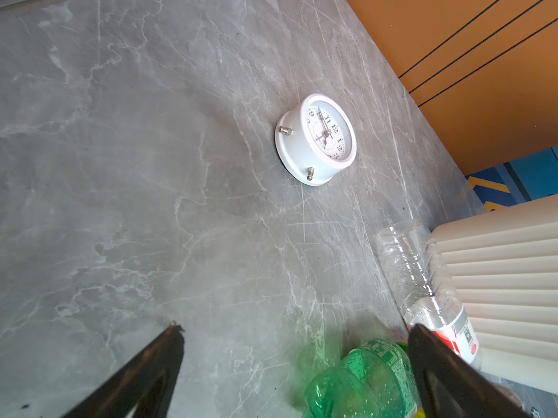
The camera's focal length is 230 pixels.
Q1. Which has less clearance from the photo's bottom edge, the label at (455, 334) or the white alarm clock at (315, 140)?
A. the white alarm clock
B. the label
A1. B

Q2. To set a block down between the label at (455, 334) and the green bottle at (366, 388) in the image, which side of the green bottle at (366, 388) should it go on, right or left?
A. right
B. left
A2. A

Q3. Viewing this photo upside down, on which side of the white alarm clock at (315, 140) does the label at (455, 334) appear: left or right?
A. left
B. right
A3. A

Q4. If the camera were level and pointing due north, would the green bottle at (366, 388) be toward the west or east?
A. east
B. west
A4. A

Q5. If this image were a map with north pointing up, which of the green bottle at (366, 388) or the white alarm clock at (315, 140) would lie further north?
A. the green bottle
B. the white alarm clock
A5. B

